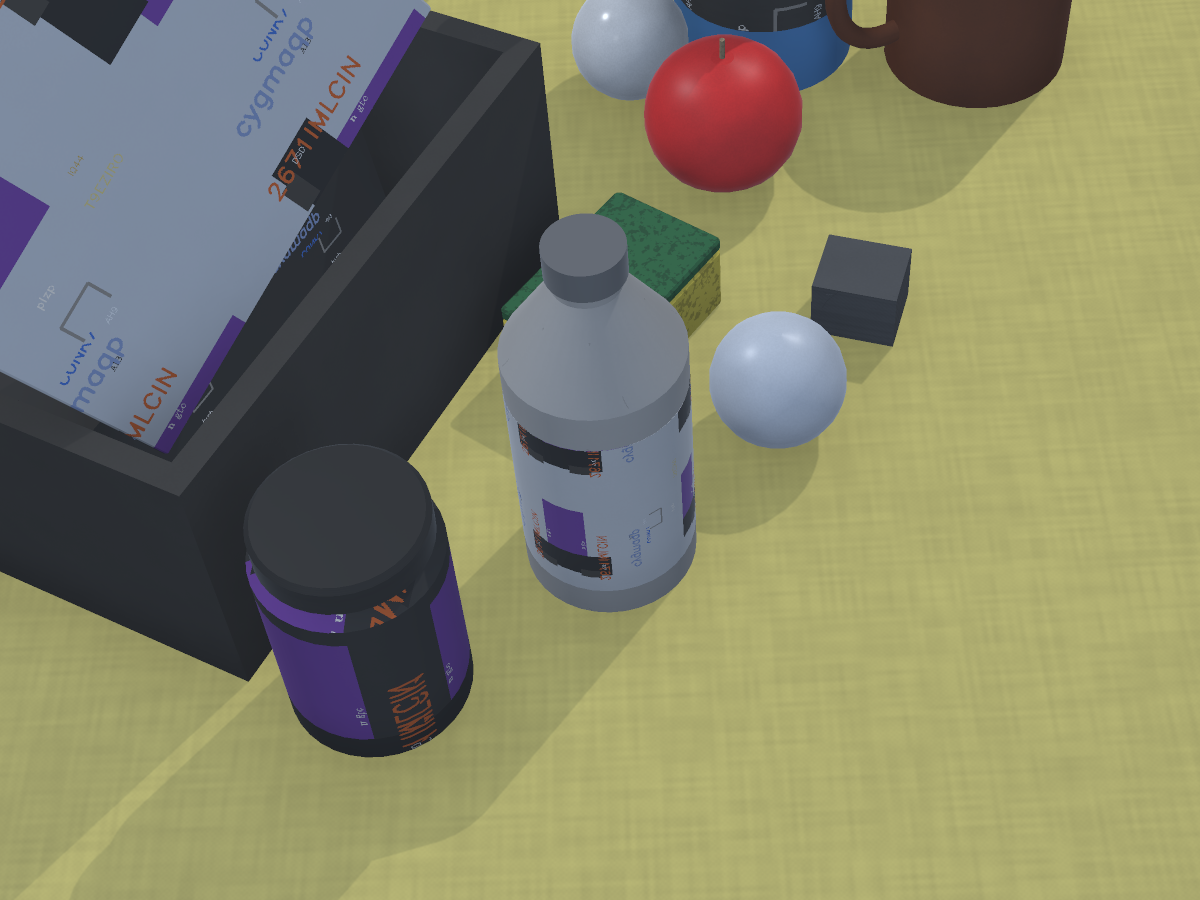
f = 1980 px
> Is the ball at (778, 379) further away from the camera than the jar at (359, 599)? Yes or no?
yes
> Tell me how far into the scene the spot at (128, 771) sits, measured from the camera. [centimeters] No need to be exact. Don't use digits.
seventy-five centimetres
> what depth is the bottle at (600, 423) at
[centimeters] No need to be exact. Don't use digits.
sixty-nine centimetres
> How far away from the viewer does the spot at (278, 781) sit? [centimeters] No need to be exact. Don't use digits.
seventy-five centimetres
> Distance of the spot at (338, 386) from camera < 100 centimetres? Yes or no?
yes
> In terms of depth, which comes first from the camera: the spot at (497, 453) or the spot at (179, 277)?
the spot at (179, 277)
